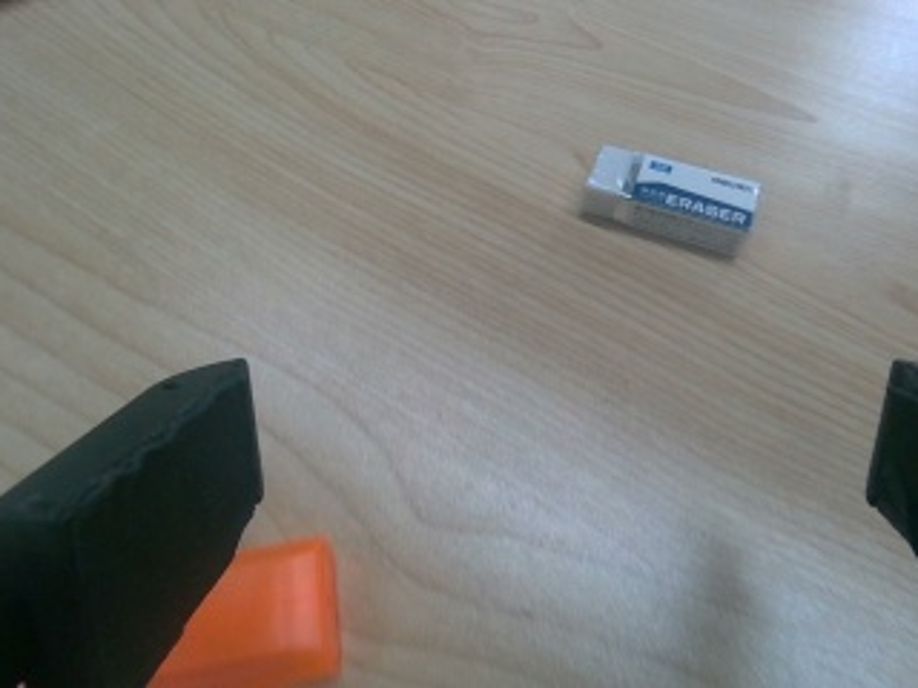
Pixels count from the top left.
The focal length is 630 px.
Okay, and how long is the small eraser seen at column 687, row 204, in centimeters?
Around 4.2 cm.
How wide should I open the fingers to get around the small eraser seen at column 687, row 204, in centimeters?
Around 1.8 cm.
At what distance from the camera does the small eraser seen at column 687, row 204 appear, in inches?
Around 6.2 in.
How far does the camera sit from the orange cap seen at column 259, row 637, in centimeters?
Around 10.6 cm.
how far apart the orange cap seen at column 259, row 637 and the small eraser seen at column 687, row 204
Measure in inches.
Around 5.2 in.
